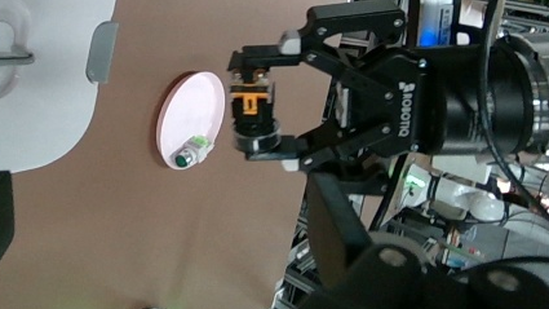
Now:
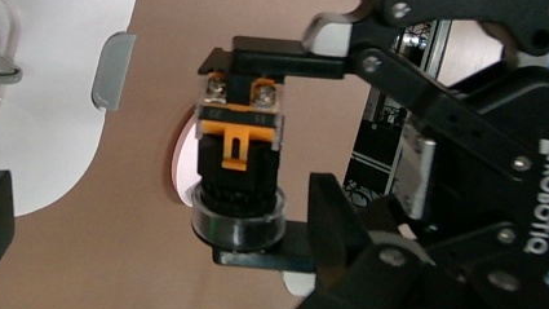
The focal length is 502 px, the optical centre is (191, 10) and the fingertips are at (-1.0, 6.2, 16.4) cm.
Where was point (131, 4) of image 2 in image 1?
out of view
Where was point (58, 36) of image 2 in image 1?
[58, 27]
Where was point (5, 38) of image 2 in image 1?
[19, 30]
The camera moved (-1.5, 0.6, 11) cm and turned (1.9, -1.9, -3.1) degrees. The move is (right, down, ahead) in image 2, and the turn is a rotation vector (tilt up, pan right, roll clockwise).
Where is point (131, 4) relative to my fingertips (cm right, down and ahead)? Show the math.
In image 1: out of view, so can't triangulate
Depth by eye ≈ 40.6 cm
Right of the camera = (x − centre x) × depth ÷ focal length = (131 − 191) × 40.6 ÷ 502 = -4.9 cm
Down from the camera = (y − centre y) × depth ÷ focal length = (4 − 10) × 40.6 ÷ 502 = -0.5 cm
From the fingertips = (right, down, depth) − fingertips = (-4.9, -0.5, 40.6) − (-1.0, 6.2, 16.4) = (-3.9, -6.7, 24.2) cm
If I closed now, would that point be between the fingertips? no
